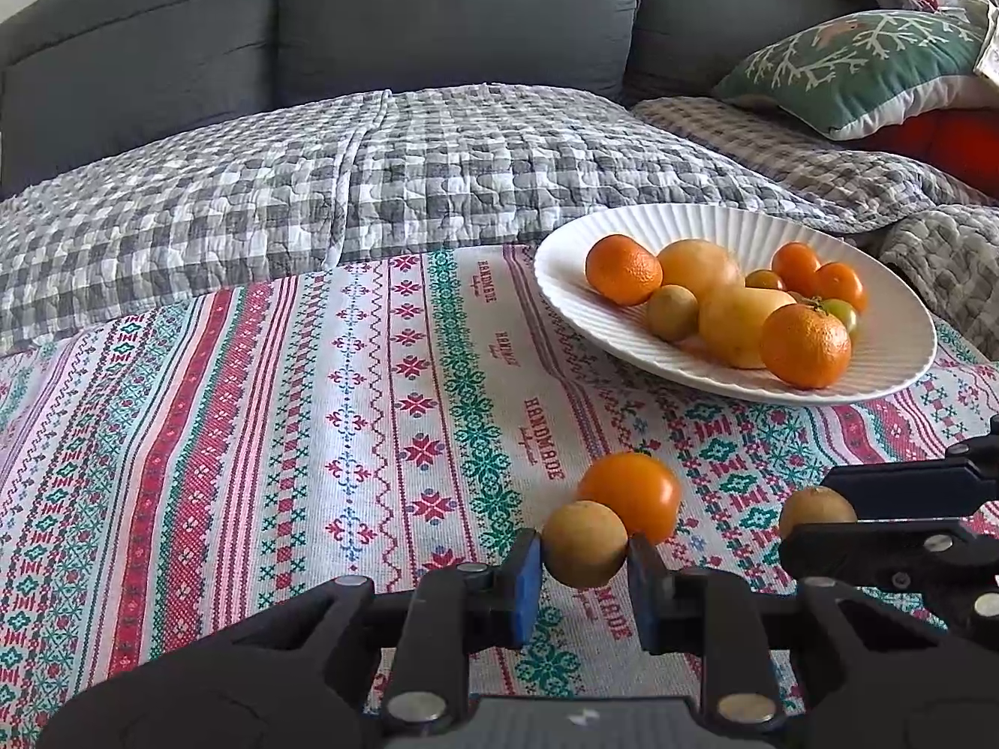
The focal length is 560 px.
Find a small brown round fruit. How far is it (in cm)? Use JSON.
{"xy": [585, 537], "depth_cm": 14.9}
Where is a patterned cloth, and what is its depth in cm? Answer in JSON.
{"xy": [214, 456], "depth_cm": 20.3}
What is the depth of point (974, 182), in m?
0.48
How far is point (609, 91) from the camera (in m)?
0.78
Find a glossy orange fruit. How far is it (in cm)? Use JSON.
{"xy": [630, 483], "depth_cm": 18.4}
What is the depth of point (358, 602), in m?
0.09
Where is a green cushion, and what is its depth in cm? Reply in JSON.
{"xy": [860, 73], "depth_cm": 44.4}
